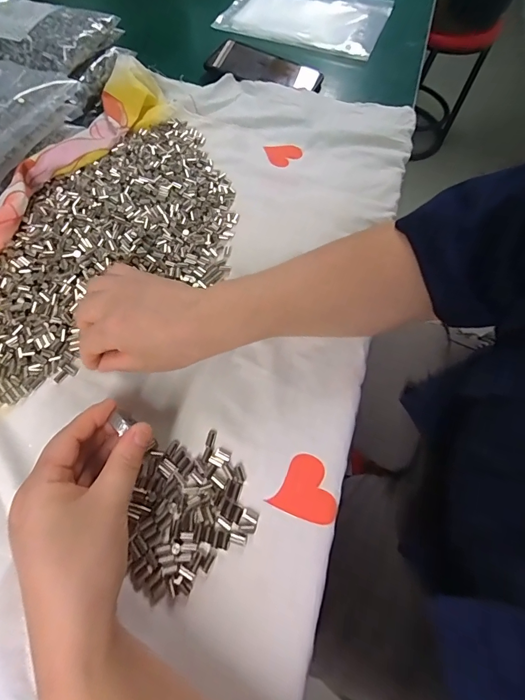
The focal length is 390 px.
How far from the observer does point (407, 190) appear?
1.618 m

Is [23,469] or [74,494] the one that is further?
[23,469]

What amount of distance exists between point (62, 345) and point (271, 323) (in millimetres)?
183

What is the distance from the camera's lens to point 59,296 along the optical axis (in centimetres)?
32.9

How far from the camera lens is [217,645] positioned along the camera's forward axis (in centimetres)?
28.5

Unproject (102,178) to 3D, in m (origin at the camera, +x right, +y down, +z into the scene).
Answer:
(-0.170, -0.183, 0.368)

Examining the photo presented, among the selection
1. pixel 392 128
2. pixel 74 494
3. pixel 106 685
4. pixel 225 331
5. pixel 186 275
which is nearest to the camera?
pixel 106 685

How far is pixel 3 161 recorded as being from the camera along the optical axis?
32.3cm

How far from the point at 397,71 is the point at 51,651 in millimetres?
727

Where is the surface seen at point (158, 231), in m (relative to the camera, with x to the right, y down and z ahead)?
(-0.106, -0.122, 0.371)

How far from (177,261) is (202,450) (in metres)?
0.172

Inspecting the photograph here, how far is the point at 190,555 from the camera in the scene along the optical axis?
29.4 cm

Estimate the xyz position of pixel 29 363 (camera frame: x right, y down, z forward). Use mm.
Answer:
(-199, 10, 318)

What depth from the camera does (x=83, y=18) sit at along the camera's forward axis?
0.375 m

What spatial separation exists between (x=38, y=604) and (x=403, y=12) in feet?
2.864

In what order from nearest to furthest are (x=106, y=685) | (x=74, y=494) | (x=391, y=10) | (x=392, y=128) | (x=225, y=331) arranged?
(x=106, y=685) → (x=74, y=494) → (x=225, y=331) → (x=392, y=128) → (x=391, y=10)

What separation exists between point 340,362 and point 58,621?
25.6cm

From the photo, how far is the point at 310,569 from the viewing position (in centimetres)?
30.9

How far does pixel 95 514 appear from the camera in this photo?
0.232m

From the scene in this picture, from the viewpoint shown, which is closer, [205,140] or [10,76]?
[10,76]

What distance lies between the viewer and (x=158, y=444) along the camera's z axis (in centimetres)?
31.7

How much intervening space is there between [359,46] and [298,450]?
0.582 m

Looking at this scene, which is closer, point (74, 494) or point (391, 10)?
point (74, 494)
